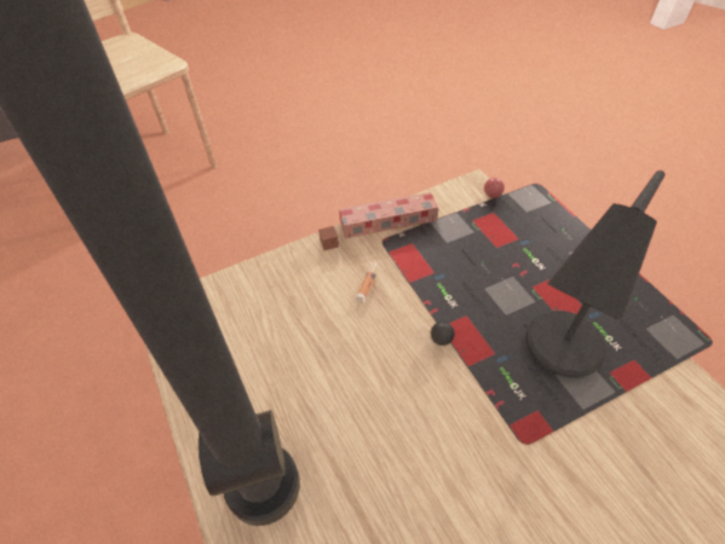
(1) The point at (301, 424) and the point at (337, 239): which is further from the camera? Use a full sentence.
Solution: Comparing the point at (337, 239) and the point at (301, 424), the more distant object is the point at (337, 239).
(2) What is the true 3D distance from the box located at (389, 214) to the point at (591, 449), in centimetres? Use a full sentence.
Solution: Measured point to point, the box located at (389, 214) and the point at (591, 449) are 52.2 centimeters apart.
(3) Where along the depth axis is the ball located at (442, 334), counting from the camera, in centimetres? Use a full sentence.
Solution: The distance from the camera to the ball located at (442, 334) is 76.8 centimeters.
(4) Estimate the camera's range to the point at (536, 334). I need it in centimetres. Use a full sentence.
Solution: Looking through the camera, the point at (536, 334) is about 78.4 centimeters away.
(5) What's the as-the-crow-flies distance from the ball located at (442, 334) to the point at (527, 421), in centimetres? Use a full sentence.
Solution: The straight-line distance between the ball located at (442, 334) and the point at (527, 421) is 17.6 centimeters.
(6) the box located at (389, 214) vs the point at (366, 532), which is further away
Use a full sentence.
Solution: In this photo, of the box located at (389, 214) and the point at (366, 532), the more distant one is the box located at (389, 214).
